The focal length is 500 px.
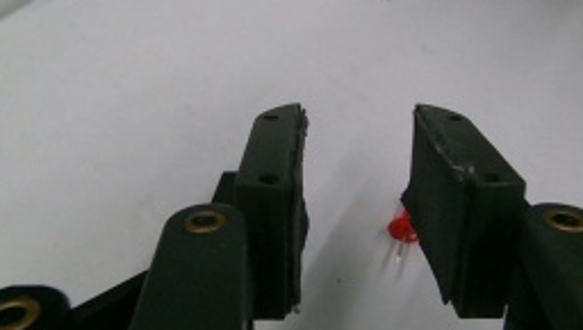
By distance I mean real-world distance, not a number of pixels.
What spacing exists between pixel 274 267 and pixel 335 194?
62 mm

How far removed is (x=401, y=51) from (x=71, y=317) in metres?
0.14

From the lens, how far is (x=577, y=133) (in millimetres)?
160

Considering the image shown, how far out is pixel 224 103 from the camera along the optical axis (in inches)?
5.99

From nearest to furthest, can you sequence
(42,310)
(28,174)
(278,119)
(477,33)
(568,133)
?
(42,310)
(278,119)
(28,174)
(568,133)
(477,33)

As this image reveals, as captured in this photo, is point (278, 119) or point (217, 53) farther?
point (217, 53)

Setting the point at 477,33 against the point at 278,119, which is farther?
the point at 477,33

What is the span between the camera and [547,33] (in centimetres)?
18.7

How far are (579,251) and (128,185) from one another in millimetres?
108

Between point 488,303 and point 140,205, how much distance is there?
8.9cm

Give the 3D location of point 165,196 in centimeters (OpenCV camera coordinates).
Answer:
(-3.3, 0.8, 13.4)

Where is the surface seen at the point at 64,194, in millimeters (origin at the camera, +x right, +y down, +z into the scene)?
(-58, 7, 132)

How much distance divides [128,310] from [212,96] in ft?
0.30

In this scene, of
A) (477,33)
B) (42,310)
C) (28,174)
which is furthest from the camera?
(477,33)

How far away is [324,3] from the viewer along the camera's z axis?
0.18 meters

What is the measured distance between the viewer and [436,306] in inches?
4.90

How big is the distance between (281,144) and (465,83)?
10.4 centimetres

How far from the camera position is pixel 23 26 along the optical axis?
16.1 cm

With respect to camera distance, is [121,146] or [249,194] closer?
[249,194]

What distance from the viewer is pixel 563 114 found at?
0.539 feet

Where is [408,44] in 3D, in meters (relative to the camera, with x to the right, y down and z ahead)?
(0.042, -0.044, 0.174)

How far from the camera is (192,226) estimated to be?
0.238 ft

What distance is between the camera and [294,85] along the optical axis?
15.9cm
